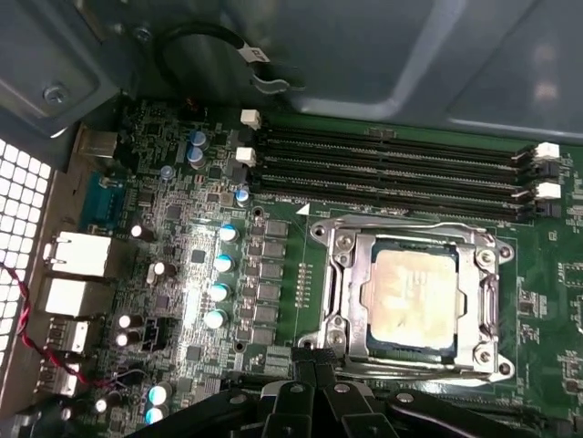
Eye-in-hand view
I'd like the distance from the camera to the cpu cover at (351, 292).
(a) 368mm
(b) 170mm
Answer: (b) 170mm
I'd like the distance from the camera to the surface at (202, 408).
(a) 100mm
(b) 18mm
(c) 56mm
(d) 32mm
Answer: (a) 100mm
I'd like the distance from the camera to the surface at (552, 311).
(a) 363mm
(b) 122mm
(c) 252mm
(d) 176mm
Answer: (d) 176mm
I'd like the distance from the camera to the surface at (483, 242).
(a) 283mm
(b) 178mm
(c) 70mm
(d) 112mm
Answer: (b) 178mm
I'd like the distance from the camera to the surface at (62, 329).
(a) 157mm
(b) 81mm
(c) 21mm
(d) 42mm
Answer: (a) 157mm
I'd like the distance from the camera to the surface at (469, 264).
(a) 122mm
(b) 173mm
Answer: (b) 173mm
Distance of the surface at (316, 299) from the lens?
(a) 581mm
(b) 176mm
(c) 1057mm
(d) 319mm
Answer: (b) 176mm
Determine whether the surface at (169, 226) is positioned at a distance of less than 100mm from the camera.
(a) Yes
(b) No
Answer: (b) No
